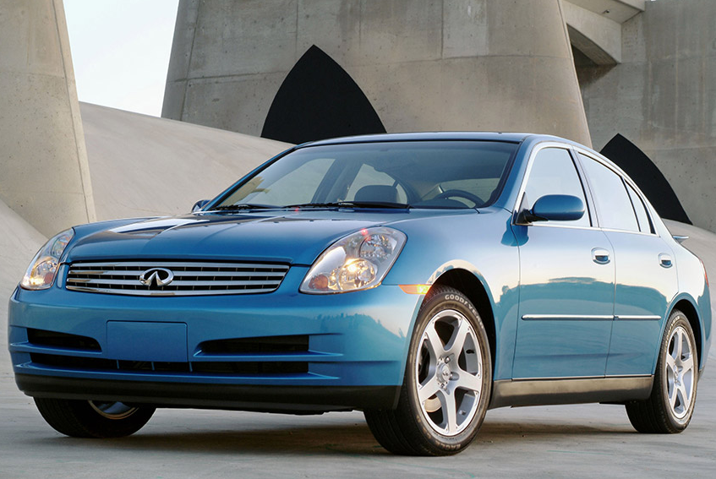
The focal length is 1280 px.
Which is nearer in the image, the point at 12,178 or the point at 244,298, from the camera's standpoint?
the point at 244,298

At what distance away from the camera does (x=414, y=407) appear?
16.8 ft

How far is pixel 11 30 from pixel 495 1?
15886 mm

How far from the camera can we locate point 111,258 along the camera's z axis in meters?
5.34

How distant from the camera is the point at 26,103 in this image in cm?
1500

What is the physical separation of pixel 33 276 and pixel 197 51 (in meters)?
27.5

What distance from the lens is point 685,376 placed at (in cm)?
761

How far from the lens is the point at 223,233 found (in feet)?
17.5

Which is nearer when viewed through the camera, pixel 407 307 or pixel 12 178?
pixel 407 307

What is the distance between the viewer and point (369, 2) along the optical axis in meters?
30.2

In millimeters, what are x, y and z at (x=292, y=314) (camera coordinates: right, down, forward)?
(-254, 289, 4933)

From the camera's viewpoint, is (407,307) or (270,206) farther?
(270,206)

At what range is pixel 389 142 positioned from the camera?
669cm

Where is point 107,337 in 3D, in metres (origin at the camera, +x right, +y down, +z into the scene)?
(-1.01, 0.40, 5.17)

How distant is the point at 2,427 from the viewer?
6.19 meters

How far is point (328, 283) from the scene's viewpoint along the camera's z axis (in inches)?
197

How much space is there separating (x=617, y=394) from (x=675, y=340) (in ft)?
2.82

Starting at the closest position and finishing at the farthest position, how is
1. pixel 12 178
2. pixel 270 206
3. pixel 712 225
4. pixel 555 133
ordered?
pixel 270 206 < pixel 12 178 < pixel 555 133 < pixel 712 225

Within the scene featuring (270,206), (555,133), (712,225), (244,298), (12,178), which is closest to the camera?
(244,298)

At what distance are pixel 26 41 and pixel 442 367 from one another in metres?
11.0

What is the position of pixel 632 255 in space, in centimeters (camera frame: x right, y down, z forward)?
(149, 9, 696)

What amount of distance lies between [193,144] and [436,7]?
876 cm

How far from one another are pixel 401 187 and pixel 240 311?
1522 millimetres
